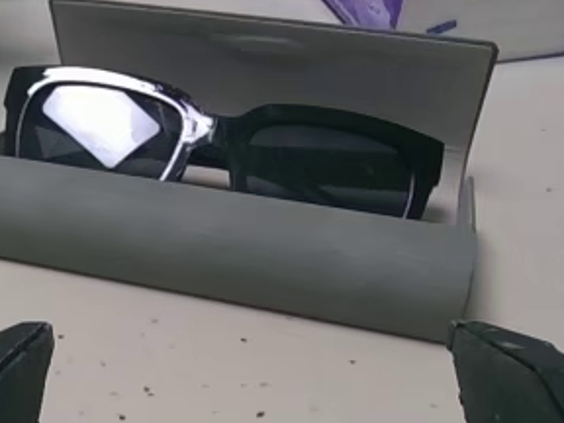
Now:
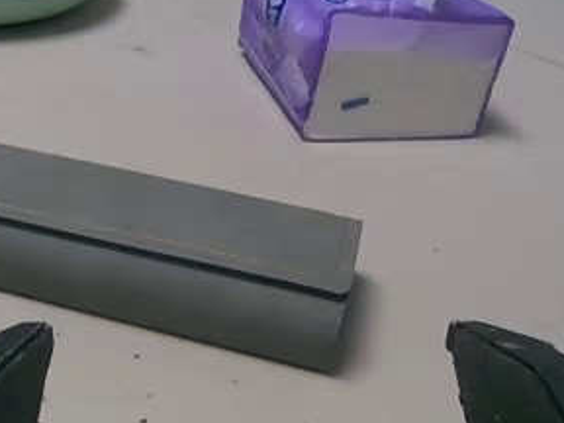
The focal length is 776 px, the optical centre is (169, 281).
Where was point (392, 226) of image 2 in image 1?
[497, 166]
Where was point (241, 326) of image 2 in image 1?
[354, 299]
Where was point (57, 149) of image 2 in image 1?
hidden
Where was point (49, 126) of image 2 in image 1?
hidden
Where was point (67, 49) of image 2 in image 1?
out of view
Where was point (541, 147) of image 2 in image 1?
out of view
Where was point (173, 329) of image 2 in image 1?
[277, 307]
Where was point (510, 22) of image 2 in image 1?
out of view
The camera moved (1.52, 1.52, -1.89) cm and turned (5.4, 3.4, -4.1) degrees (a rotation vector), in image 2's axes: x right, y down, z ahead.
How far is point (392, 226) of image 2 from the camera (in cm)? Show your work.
In image 1: (497, 166)
Lens distortion: small
Corrected for the turn = (497, 166) rotated by (-5.4, -3.4, 4.1) degrees = (446, 263)
Shift in x = 446 − 392 = 54 px
Pixels from centre = 446 − 169 = 277 px
Depth = (focal length × move right − pixels from centre × move ahead) / shift = (776 × 1.52 − 277 × (-1.89)) / 54 = (1179.52 − (-523.53)) / 54 = 1703.05 / 54 = 31.5 cm
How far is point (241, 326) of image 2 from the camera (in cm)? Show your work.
In image 1: (354, 299)
Lens distortion: small
Corrected for the turn = (354, 299) rotated by (-5.4, -3.4, 4.1) degrees = (303, 383)
Shift in x = 303 − 241 = 62 px
Pixels from centre = 303 − 169 = 134 px
Depth = (focal length × move right − pixels from centre × move ahead) / shift = (776 × 1.52 − 134 × (-1.89)) / 62 = (1179.52 − (-253.26)) / 62 = 1432.78 / 62 = 23.1 cm
